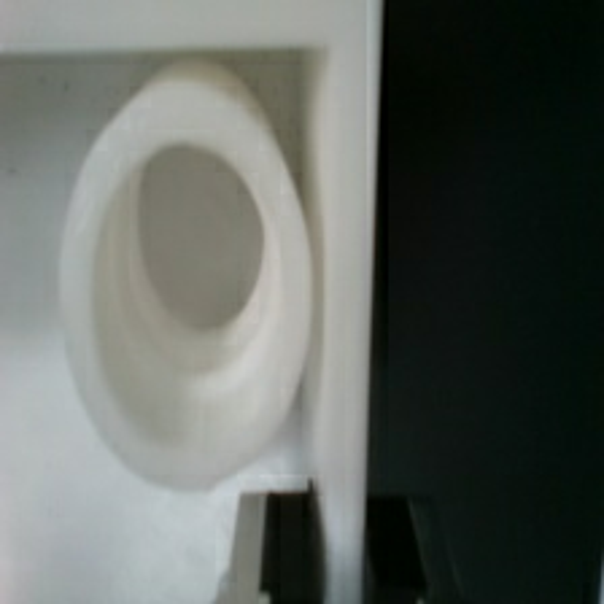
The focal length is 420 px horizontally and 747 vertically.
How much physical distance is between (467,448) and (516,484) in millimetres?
18

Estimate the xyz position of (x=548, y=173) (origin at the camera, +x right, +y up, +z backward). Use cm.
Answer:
(5.9, 1.7, -10.4)

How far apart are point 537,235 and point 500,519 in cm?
4.7

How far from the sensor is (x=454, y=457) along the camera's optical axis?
11.5 centimetres

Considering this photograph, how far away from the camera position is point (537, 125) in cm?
10.1

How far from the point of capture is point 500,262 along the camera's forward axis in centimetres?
10.6

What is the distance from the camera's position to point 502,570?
0.412ft

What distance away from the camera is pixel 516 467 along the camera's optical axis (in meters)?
0.119

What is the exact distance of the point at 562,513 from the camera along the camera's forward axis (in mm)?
126

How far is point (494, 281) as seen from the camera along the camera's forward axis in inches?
4.22

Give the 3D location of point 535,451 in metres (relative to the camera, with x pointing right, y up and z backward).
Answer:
(0.064, -0.024, -0.119)

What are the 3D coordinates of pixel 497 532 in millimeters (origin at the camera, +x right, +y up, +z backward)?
(55, -38, -122)

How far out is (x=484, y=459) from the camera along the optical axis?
0.383 feet

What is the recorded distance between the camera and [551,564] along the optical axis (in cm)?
12.9
